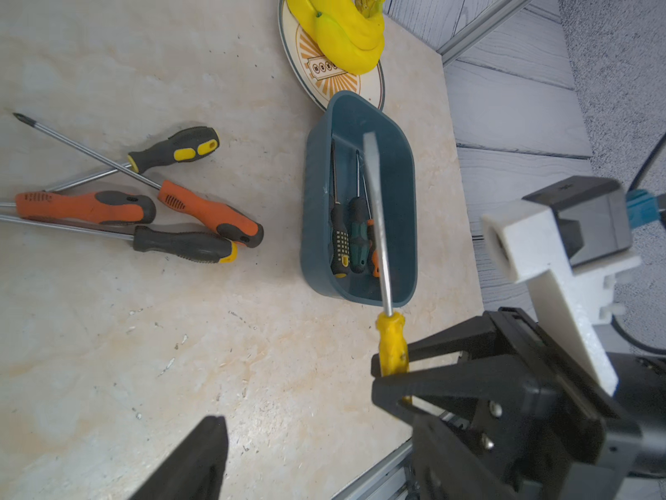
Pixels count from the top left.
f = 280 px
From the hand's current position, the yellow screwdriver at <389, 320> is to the right.
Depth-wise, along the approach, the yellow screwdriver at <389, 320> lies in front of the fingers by 70 mm.
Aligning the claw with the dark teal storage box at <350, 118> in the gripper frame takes 56 mm to the right and 79 mm up.
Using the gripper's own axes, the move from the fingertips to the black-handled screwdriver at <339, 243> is 37 mm to the right, 50 mm down and 258 mm forward.
